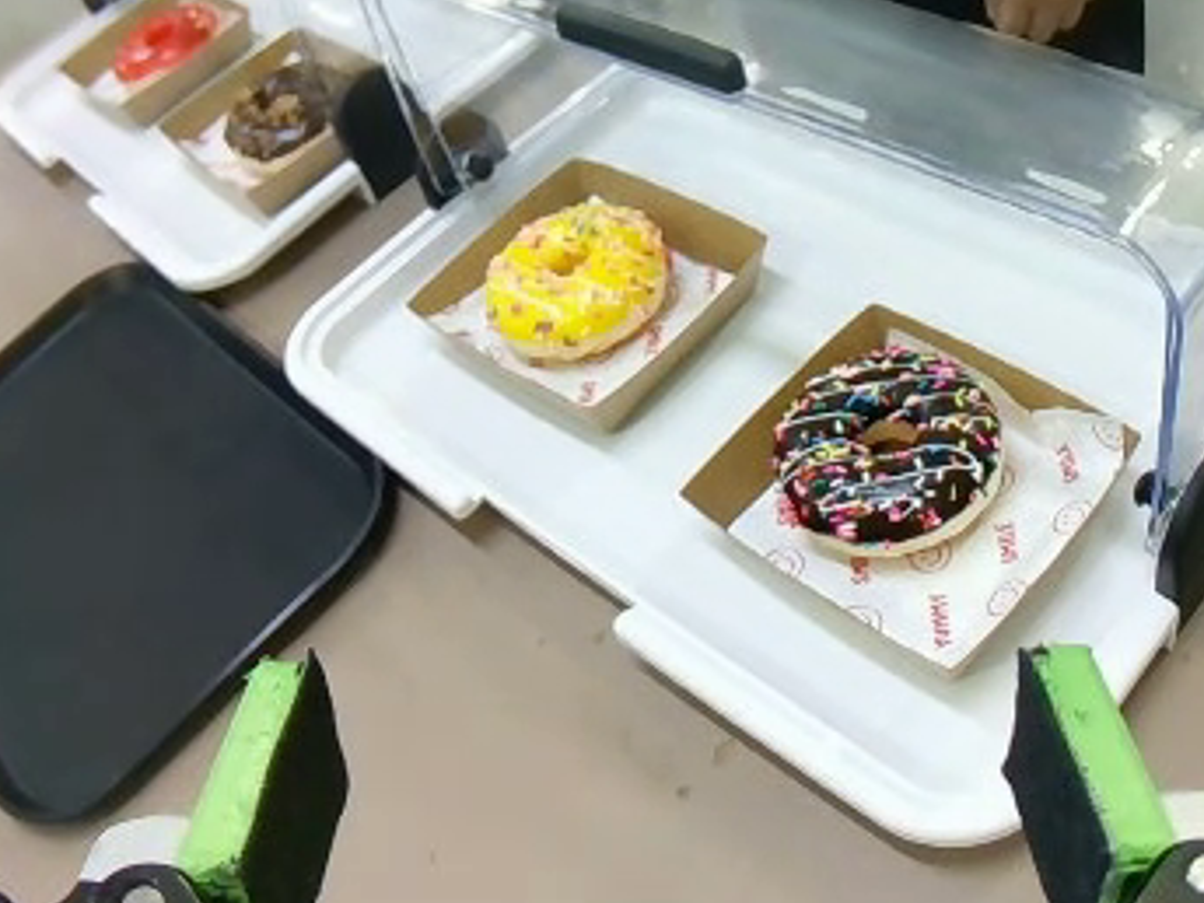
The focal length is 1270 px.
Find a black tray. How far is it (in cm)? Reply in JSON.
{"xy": [127, 509], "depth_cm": 61.4}
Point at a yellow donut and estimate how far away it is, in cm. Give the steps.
Position in the image: (579, 281)
Edge pixels: (492, 316), (663, 252)
Apparent span = √((663 − 492)² + (316 − 252)²) = 183 px
True span ≈ 9.1 cm
Distance from the camera = focal length × true span ÷ apparent span = 1270 × 9.1 ÷ 183 = 63.2 cm
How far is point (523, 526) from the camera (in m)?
0.538
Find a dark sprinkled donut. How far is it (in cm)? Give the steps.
Position in the image: (887, 446)
Edge pixels: (786, 491), (995, 410)
Apparent span = √((995 − 786)² + (491 − 410)²) = 224 px
True span ≈ 9.0 cm
Distance from the camera = focal length × true span ÷ apparent span = 1270 × 9.0 ÷ 224 = 51.0 cm
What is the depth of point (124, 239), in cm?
74.9
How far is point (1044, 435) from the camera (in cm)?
51.1
